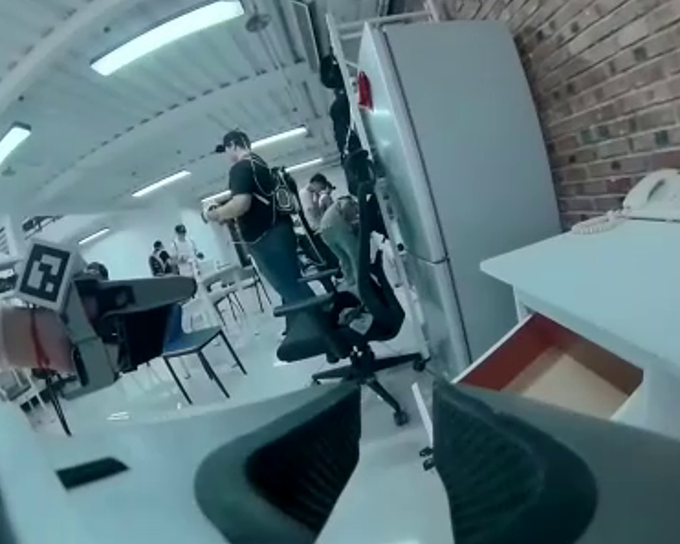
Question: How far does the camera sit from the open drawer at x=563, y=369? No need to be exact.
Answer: 42 centimeters

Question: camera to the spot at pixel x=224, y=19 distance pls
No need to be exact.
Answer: 142 centimeters

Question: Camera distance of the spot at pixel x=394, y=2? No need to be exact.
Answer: 162 centimeters

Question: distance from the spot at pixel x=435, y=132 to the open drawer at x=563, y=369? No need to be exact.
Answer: 74 centimeters

